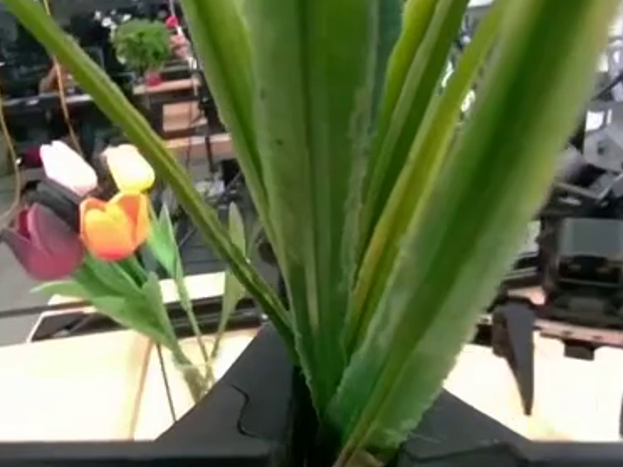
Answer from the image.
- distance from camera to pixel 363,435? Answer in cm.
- 6.6 cm.
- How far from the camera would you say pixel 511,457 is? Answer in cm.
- 3.8 cm.
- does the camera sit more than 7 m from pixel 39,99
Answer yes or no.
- No.
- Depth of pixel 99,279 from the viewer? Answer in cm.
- 34.3 cm.
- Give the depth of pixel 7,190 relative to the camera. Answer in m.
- 4.163 m.
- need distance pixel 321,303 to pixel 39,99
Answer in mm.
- 4112 mm.
